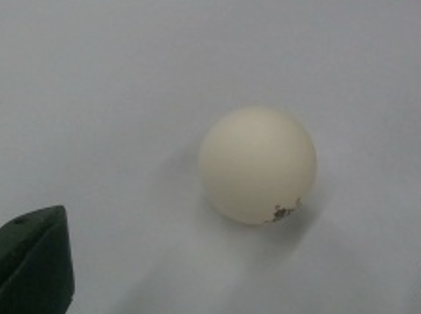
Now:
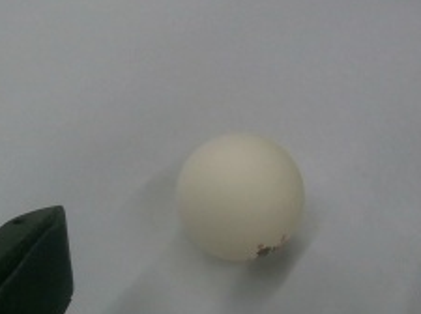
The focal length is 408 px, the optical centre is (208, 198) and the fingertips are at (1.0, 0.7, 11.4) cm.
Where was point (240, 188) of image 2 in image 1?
[260, 154]
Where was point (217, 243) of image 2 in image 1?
[237, 209]
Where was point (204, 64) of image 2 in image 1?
[215, 54]
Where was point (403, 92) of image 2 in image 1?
[405, 81]
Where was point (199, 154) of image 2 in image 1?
[220, 125]
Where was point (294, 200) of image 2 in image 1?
[308, 167]
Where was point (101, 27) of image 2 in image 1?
[115, 21]
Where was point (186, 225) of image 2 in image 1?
[207, 192]
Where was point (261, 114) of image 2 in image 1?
[271, 100]
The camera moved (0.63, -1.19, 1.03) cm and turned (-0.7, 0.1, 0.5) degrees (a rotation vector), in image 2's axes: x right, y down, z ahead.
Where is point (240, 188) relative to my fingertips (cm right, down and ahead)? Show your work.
Match in image 1: (260, 154)
Lens distortion: small
Corrected for the turn = (260, 154) rotated by (0.7, -0.1, -0.5) degrees = (259, 149)
Disparity in y = 149 - 188 = -39 px
Pixels from centre = 149 - 198 = -49 px
Depth = (focal length * move down - pixels from centre * move ahead) / disparity = (408 * (-1.19) - (-49) * 1.03) / (-39) = (-485.52 - (-50.47)) / (-39) = -435.05 / (-39) = 11.2 cm
Right of the camera = (x - centre x) * depth / focal length = (240 - 208) * 11.2 / 408 = 0.9 cm
Down from the camera = (y - centre y) * depth / focal length = (188 - 198) * 11.2 / 408 = -0.3 cm
From the fingertips = (right, down, depth) - fingertips = (0.9, -0.3, 11.2) - (1.0, 0.7, 11.4) = (-0.1, -1.0, -0.2) cm
Between the fingers? maybe
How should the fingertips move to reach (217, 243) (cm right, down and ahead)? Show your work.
Match in image 1: (237, 209)
Lens distortion: small
Corrected for the turn = (237, 209) rotated by (0.7, -0.1, -0.5) degrees = (236, 204)
Disparity in y = 204 - 243 = -39 px
Pixels from centre = 204 - 198 = 6 px
Depth = (focal length * move down - pixels from centre * move ahead) / disparity = (408 * (-1.19) - 6 * 1.03) / (-39) = (-485.52 - 6.18) / (-39) = -491.7 / (-39) = 12.6 cm
Right of the camera = (x - centre x) * depth / focal length = (217 - 208) * 12.6 / 408 = 0.3 cm
Down from the camera = (y - centre y) * depth / focal length = (243 - 198) * 12.6 / 408 = 1.4 cm
From the fingertips = (right, down, depth) - fingertips = (0.3, 1.4, 12.6) - (1.0, 0.7, 11.4) = (-0.7, 0.7, 1.2) cm
Between the fingers? maybe
